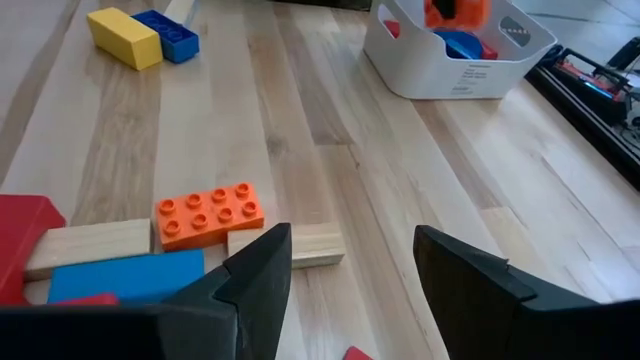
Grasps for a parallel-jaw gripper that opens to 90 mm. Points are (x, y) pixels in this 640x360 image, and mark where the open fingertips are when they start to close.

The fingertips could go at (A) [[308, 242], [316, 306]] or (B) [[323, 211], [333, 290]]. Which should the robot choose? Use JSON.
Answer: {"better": "B", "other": "finger_hits_object"}

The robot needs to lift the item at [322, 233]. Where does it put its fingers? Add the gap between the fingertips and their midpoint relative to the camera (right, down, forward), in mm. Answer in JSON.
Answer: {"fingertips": [[310, 219], [321, 281]], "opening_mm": 47, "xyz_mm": [-6, 46, 226]}

